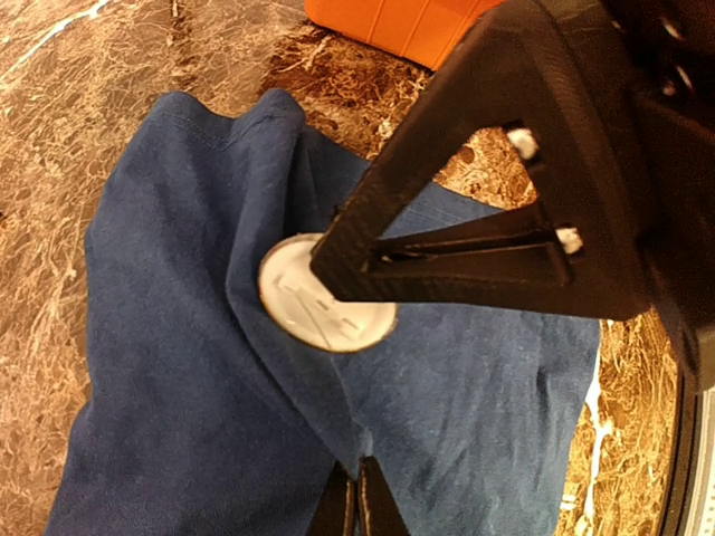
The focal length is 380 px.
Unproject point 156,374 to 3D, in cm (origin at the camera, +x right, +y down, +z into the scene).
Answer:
(-7.4, 4.1, 13.2)

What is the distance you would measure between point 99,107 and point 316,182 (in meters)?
0.145

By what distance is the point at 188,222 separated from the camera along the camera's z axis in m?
0.151

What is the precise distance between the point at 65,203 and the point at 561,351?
27.3cm

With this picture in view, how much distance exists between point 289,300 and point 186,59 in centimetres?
20.0

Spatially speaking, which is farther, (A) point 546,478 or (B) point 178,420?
(A) point 546,478

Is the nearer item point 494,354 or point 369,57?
point 494,354

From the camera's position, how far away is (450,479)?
150 millimetres

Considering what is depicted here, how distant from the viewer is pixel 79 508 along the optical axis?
0.106m

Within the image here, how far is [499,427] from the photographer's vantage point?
16.2 centimetres

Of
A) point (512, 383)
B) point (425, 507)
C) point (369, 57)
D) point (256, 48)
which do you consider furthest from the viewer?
point (369, 57)

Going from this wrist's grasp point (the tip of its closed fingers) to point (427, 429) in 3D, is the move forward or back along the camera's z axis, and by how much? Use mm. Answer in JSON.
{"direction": "forward", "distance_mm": 62}

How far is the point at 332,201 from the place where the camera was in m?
0.191

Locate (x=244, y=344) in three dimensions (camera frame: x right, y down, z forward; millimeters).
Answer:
(-38, 27, 136)

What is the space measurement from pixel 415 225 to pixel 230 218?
9.8 centimetres

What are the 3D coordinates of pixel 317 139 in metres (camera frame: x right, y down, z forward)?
(-0.016, -0.071, 0.200)

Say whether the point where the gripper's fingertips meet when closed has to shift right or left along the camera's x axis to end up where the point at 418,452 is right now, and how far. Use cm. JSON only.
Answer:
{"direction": "right", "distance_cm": 2.8}

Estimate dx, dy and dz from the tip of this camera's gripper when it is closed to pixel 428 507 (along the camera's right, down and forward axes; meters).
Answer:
(0.033, 0.052, 0.053)

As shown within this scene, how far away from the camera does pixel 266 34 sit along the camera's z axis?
237mm

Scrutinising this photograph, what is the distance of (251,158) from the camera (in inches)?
6.42

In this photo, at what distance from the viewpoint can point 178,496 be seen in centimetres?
11.7

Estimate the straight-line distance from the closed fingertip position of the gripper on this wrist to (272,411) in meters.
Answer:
0.052

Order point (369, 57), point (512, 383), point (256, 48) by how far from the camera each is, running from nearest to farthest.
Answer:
point (512, 383)
point (256, 48)
point (369, 57)

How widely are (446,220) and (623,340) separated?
0.160 m

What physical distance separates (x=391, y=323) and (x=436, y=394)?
6.9 centimetres

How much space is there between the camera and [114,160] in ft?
0.580
